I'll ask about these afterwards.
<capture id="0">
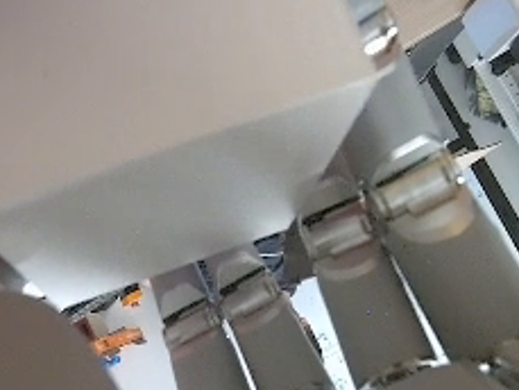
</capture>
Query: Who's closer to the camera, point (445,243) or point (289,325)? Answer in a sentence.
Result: Point (445,243) is the nearer one.
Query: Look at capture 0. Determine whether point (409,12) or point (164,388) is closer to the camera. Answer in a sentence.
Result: The closer one is point (409,12).
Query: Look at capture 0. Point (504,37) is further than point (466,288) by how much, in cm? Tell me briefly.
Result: Just about 36.8 centimeters.
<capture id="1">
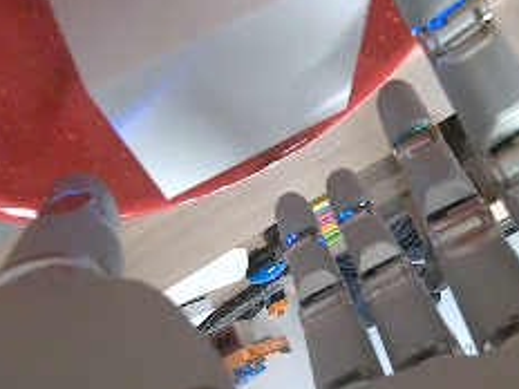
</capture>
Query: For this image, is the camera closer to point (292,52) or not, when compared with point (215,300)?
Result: yes
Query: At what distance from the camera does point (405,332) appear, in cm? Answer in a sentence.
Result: Point (405,332) sits about 11.5 centimeters away.
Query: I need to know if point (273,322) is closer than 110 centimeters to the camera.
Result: no
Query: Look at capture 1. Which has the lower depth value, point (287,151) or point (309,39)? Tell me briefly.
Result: Going with point (309,39).
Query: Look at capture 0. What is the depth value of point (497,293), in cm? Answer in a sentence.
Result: That's 9.1 centimeters.
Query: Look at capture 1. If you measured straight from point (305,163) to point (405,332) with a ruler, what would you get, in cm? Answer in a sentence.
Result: I'd say 29.2 centimeters.
